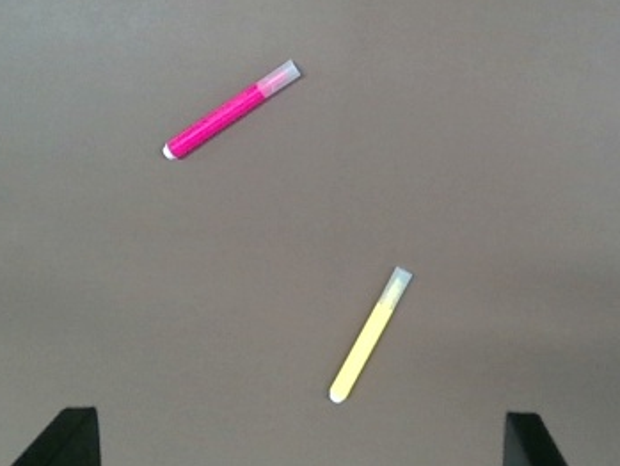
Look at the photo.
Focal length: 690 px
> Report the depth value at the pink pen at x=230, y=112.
Seen from the camera, the pink pen at x=230, y=112 lies at a depth of 57.9 cm.
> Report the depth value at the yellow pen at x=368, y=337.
Seen from the camera, the yellow pen at x=368, y=337 lies at a depth of 61.0 cm.
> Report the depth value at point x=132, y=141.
Seen from the camera, point x=132, y=141 lies at a depth of 59.6 cm.
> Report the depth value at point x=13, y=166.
Seen from the camera, point x=13, y=166 lies at a depth of 60.7 cm.
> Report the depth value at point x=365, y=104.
Seen from the camera, point x=365, y=104 lies at a depth of 57.5 cm.
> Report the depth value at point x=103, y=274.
Seen from the camera, point x=103, y=274 lies at a depth of 62.0 cm.
